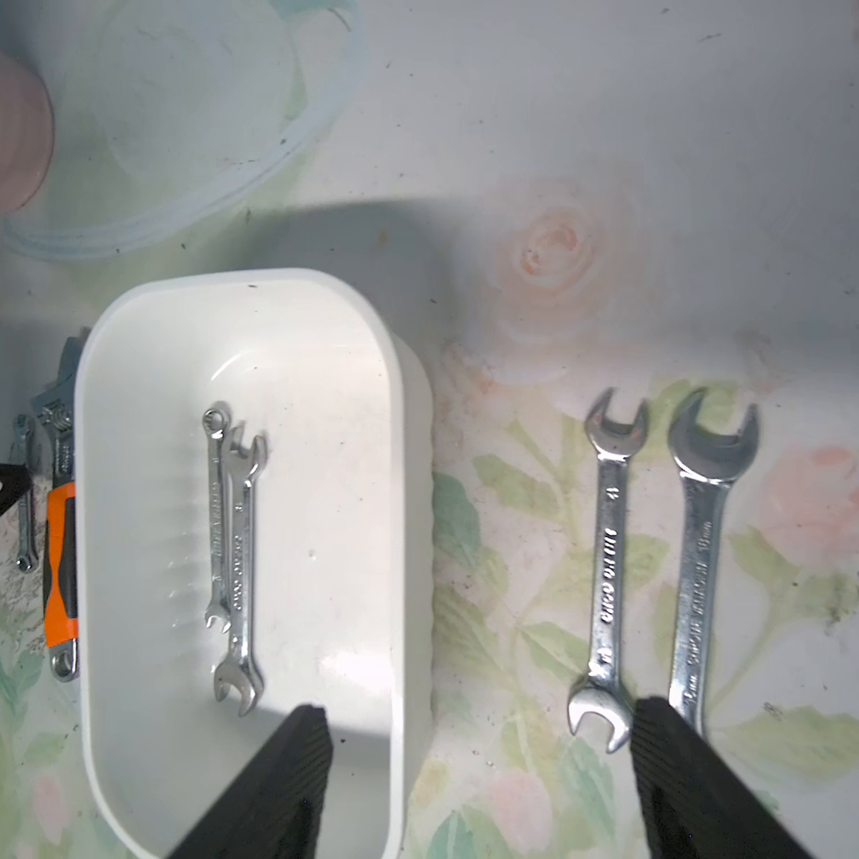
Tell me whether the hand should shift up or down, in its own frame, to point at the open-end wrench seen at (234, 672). Down.
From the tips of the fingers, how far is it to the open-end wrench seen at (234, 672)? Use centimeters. 23.8 cm.
